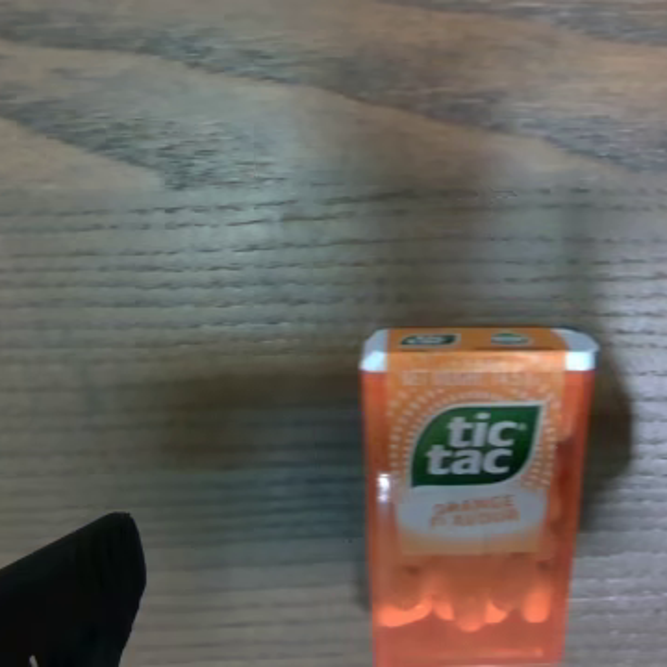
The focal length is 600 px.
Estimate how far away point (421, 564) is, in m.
0.105
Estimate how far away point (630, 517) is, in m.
0.118
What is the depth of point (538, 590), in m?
0.108
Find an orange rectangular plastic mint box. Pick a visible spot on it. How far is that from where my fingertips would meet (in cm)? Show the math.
Where the fingertips would meet: at (420, 557), depth ≈ 9.6 cm
Orange rectangular plastic mint box: at (475, 391), depth ≈ 9.6 cm
Ahead = object depth − fingertip depth = 9.6 − 9.6 = 0.0 cm
Right of the fingertips ≈ 0.9 cm
Down from the fingertips ≈ -2.7 cm
Distance = √(ahead² + right² + down²) = √(0.0² + 0.9² + (-2.7)²) = 2.8 cm
